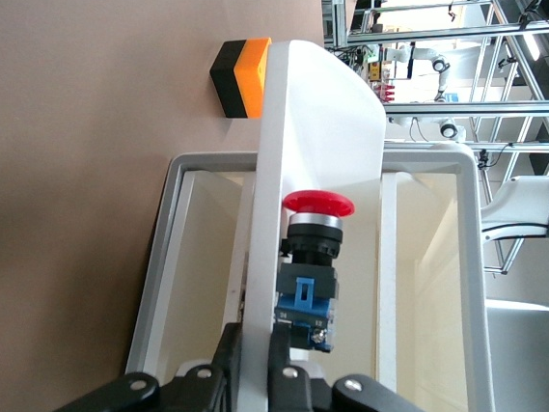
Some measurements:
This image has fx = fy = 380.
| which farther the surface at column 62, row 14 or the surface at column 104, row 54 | The surface at column 104, row 54. |
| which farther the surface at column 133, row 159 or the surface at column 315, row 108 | The surface at column 133, row 159. |
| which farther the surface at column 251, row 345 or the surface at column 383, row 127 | The surface at column 383, row 127. |
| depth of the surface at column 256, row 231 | 15.9 cm. |
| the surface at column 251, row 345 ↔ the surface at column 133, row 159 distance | 24.2 cm. |
